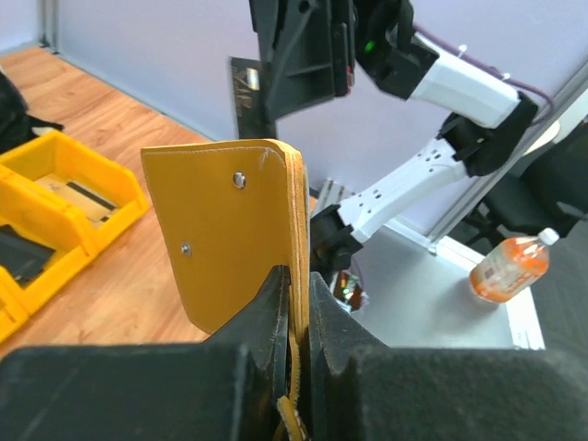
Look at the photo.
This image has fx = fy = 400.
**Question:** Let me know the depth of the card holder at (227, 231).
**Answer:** 171 mm

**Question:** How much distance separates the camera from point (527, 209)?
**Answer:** 2246 mm

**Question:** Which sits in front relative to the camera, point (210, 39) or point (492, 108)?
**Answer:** point (492, 108)

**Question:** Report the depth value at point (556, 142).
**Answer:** 2562 mm

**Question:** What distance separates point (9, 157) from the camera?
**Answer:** 559 mm

